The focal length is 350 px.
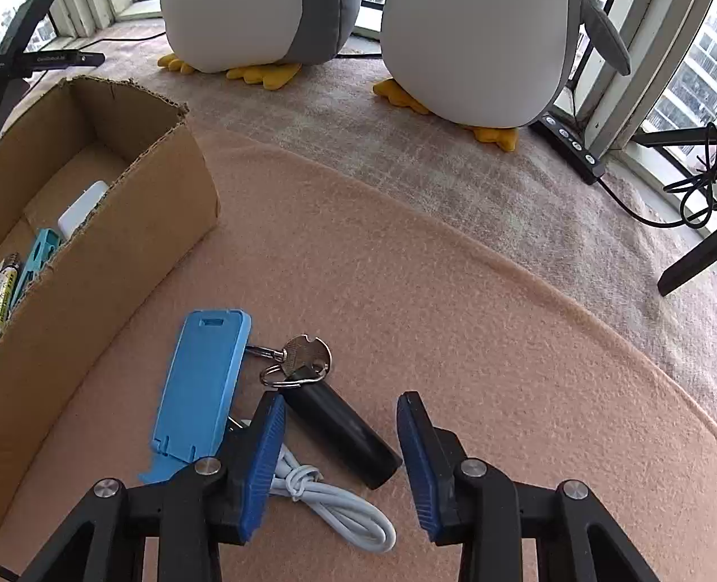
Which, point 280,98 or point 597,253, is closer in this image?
point 597,253

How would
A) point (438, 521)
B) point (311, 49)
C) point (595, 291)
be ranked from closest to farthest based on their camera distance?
point (438, 521) → point (595, 291) → point (311, 49)

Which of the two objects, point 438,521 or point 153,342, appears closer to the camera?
point 438,521

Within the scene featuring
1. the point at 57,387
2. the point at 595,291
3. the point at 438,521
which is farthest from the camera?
the point at 595,291

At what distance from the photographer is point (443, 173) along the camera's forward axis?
191 millimetres

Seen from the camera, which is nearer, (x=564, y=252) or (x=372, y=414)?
(x=372, y=414)

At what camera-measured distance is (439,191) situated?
18.4cm

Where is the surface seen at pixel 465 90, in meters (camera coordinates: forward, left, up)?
(0.176, -0.065, 0.120)

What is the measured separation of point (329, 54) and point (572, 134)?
0.199 meters

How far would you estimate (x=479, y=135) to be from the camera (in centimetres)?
20.4

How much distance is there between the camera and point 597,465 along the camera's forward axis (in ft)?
0.403

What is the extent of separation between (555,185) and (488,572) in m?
0.223

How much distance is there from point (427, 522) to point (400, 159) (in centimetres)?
18.1

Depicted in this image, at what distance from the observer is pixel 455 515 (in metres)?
0.062

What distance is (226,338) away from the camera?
125 millimetres

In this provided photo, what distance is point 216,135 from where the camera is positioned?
0.634 feet

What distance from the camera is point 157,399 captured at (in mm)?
125

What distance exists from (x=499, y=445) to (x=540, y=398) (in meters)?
0.029

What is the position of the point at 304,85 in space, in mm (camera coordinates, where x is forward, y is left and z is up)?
(225, 38, 154)

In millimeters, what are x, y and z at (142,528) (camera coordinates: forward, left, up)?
(55, 49, -55)

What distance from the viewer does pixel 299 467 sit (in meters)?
0.113

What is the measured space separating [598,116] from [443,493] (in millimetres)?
279

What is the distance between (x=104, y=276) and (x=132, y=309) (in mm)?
31
